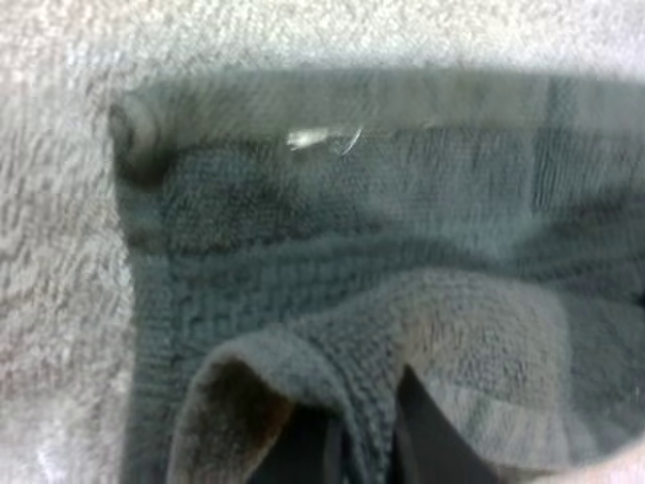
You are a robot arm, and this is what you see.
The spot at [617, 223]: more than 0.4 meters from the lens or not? no
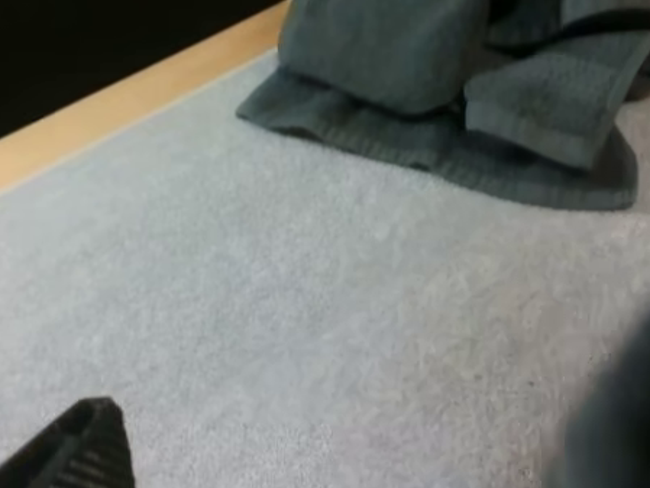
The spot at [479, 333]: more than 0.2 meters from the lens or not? yes
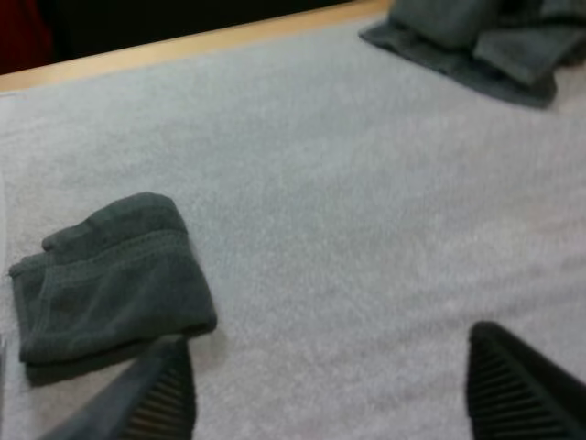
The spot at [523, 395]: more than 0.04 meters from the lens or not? yes
